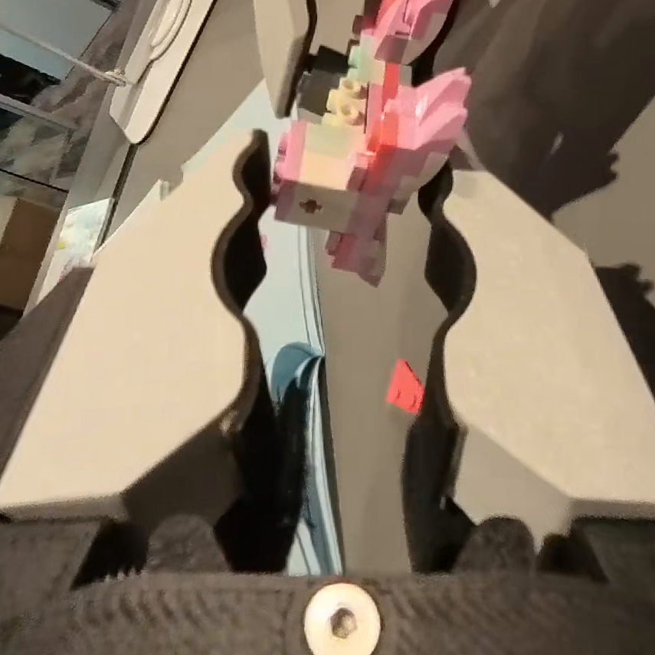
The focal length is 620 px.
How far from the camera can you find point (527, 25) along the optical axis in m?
0.211

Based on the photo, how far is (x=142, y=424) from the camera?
0.075 meters

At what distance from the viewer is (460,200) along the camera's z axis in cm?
10.6

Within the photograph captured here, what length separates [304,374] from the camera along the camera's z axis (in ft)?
0.854

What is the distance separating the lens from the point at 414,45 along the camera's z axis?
130 millimetres

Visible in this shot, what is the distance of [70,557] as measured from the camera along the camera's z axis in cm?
6.5

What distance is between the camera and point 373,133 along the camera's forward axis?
11.5cm

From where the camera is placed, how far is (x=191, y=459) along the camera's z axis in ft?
0.237

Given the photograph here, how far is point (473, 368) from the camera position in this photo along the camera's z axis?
8.0 cm
